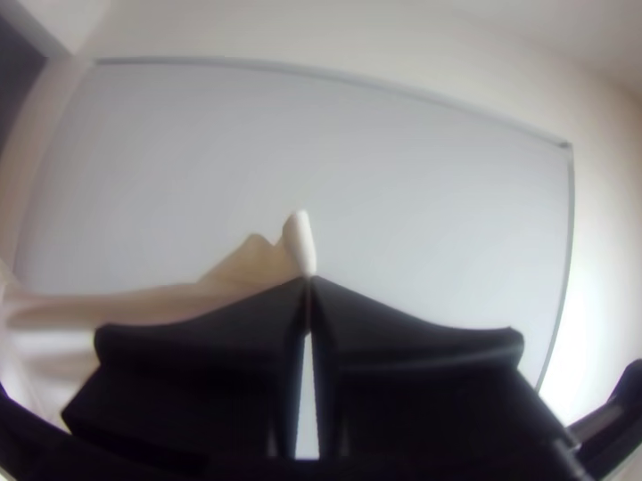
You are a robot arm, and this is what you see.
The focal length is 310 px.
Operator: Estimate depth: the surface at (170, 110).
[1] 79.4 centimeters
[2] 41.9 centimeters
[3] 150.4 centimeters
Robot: 1
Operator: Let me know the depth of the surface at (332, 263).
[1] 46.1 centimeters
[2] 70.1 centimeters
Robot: 2
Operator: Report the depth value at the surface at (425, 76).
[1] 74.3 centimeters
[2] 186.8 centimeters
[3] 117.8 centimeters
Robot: 1
